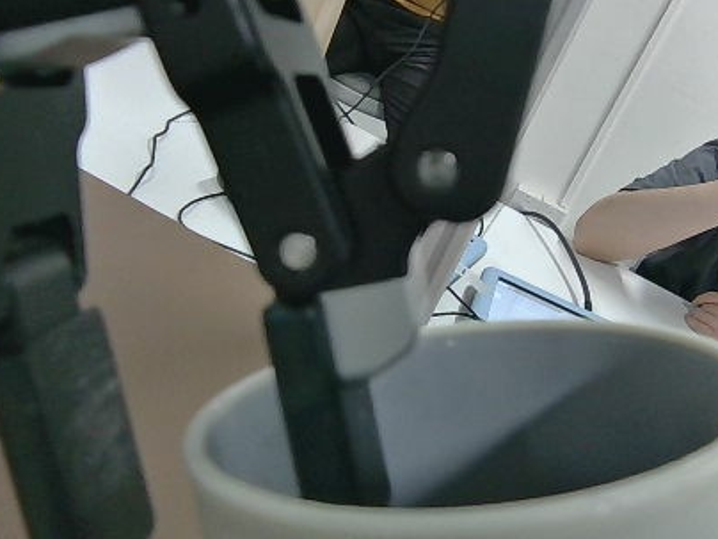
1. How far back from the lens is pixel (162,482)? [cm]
46.0 cm
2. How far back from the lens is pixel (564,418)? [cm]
15.0 cm
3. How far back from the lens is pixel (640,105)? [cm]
233.9 cm
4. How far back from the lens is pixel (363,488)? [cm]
12.9 cm
